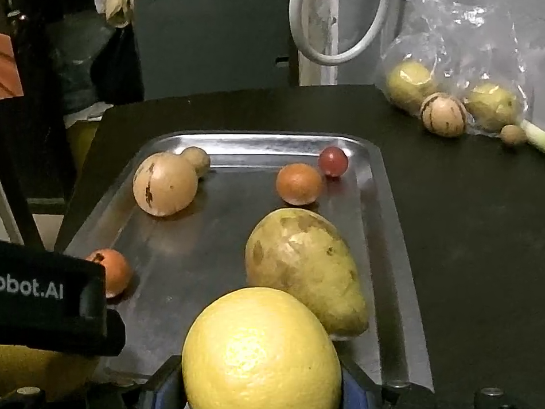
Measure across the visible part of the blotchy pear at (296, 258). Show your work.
Physical size ≈ 6.4 cm
Endpoints: (252, 231), (365, 300)
Apparent size = √((365 − 252)² + (300 − 231)²) = 132 px
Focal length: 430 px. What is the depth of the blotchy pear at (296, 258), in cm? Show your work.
Distance from the camera = focal length × physical size / apparent size = 430 × 6.4 / 132 = 20.8 cm
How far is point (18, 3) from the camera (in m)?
1.123
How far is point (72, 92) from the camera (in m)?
1.475
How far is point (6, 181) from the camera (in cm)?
86.3
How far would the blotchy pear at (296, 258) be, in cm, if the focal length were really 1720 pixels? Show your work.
Distance from the camera = focal length × physical size / apparent size = 1720 × 6.4 / 132 = 83.4 cm
